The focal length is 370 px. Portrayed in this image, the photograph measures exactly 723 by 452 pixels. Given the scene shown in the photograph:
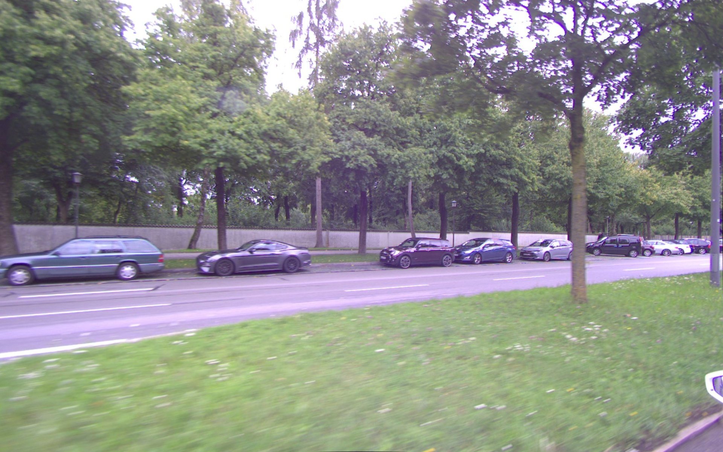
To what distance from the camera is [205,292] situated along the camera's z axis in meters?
9.49

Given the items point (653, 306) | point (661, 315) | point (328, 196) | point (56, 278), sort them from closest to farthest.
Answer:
point (661, 315) < point (653, 306) < point (56, 278) < point (328, 196)

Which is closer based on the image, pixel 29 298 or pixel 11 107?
pixel 29 298

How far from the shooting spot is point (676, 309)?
19.8 feet

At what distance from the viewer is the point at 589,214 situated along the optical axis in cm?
5986

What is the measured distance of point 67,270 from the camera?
12.0 m

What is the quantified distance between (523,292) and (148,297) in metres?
8.26

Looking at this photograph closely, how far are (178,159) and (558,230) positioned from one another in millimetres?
49768

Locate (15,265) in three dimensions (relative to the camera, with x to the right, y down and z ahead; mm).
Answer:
(-10694, 1087, 11370)

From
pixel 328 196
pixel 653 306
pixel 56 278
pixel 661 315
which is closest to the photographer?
pixel 661 315

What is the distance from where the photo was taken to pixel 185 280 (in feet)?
40.0

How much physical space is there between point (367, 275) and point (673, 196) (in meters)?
42.3

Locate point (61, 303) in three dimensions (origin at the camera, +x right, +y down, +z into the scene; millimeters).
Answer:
(-6430, 1520, 7884)

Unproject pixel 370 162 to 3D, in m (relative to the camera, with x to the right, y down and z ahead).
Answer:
(0.31, -2.99, 17.46)

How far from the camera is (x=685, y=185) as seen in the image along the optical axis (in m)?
44.8

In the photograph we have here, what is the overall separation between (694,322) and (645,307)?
72 centimetres

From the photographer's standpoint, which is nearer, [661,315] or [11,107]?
[661,315]

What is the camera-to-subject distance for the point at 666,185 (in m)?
40.9

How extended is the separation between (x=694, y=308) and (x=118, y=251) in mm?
15429

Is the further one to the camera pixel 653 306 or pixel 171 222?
pixel 171 222

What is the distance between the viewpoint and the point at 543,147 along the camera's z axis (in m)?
26.5

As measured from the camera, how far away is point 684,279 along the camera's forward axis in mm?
9985

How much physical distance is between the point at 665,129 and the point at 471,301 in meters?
11.9
